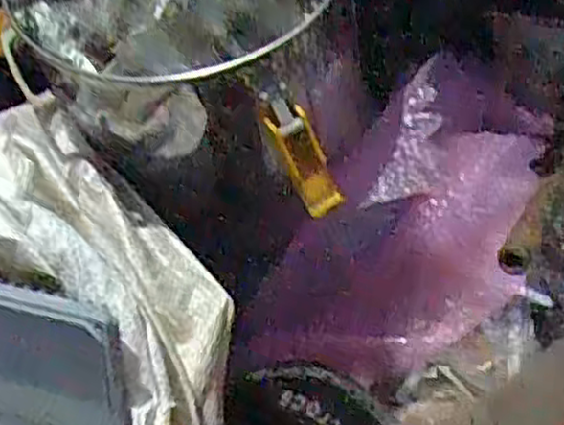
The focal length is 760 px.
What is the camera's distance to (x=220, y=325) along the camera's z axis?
0.637 meters

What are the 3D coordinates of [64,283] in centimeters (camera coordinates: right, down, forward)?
(-15.5, 5.1, 56.7)

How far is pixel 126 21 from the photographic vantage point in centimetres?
66.6

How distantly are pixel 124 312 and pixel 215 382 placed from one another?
11.1cm

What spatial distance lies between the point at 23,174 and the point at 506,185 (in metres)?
0.492

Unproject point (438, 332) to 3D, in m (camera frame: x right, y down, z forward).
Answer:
(0.167, 0.128, 0.796)

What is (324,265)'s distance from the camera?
0.778 metres

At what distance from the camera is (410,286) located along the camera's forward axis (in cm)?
78.9

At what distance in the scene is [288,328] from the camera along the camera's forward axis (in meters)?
0.791

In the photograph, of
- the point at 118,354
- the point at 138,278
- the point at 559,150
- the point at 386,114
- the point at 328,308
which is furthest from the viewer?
the point at 559,150

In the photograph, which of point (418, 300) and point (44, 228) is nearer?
point (44, 228)

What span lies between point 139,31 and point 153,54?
0.026 meters

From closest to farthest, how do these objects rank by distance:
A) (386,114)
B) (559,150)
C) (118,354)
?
(118,354) < (386,114) < (559,150)

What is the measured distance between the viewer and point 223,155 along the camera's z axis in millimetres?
684

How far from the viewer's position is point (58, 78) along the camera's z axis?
642 millimetres

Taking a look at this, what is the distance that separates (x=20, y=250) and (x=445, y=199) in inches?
16.64

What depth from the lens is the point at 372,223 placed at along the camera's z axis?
0.774 m

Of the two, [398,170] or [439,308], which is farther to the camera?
[439,308]

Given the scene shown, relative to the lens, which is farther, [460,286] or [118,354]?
[460,286]

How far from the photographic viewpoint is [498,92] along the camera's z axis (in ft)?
2.744

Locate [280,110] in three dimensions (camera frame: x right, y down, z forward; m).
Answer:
(-0.001, -0.078, 0.587)

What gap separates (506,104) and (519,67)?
4.8 centimetres

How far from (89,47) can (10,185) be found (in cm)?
13.4
